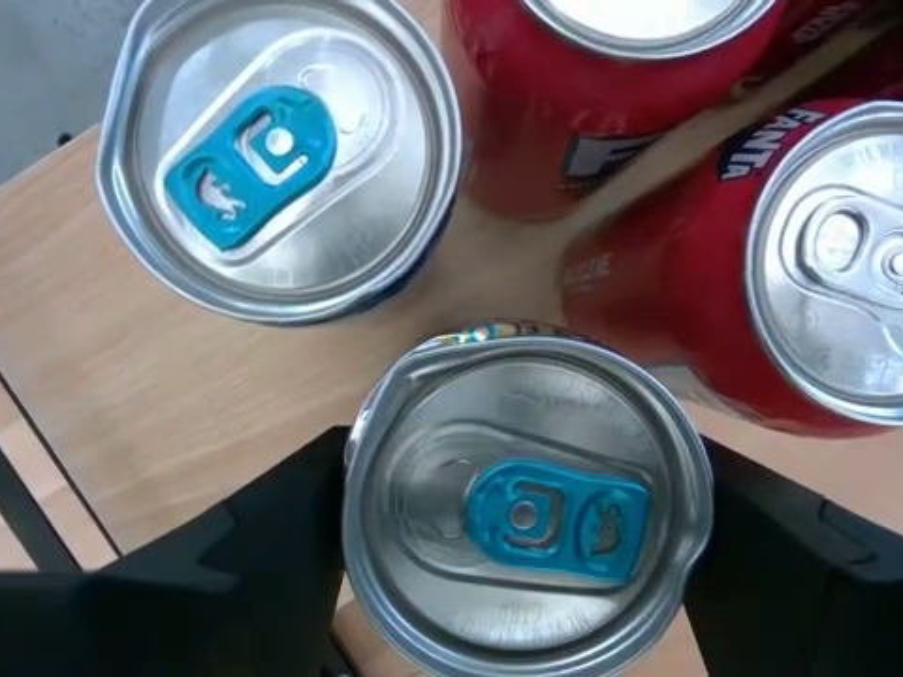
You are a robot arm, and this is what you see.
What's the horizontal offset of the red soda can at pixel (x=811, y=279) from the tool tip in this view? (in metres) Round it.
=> right by 0.05 metres
